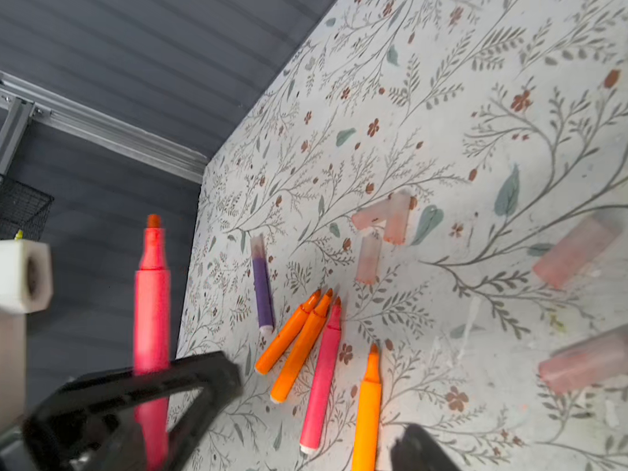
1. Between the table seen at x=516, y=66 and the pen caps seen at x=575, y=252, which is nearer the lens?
the pen caps
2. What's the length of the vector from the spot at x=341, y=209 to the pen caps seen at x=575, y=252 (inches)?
8.4 inches
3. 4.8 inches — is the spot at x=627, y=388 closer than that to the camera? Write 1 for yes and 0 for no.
0
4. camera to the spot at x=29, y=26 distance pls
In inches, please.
23.1 inches
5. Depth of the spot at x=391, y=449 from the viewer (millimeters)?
276 millimeters
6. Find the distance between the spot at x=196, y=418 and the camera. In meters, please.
0.174 meters
